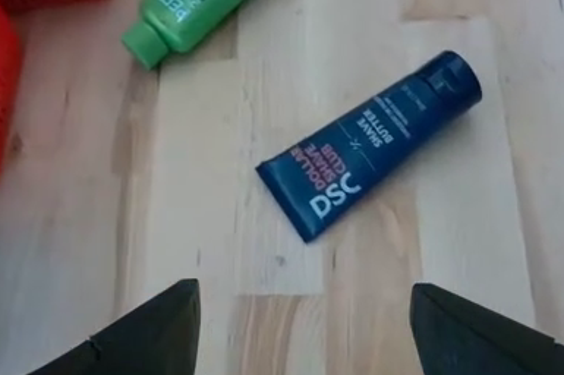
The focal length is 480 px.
Question: Which side of the dark tube would you tap to send it away from the middle of the picture, right or left?
Answer: Left.

Question: To shove the dark tube toward the middle of the image, which side of it do you press on, left or right?
Answer: Right.

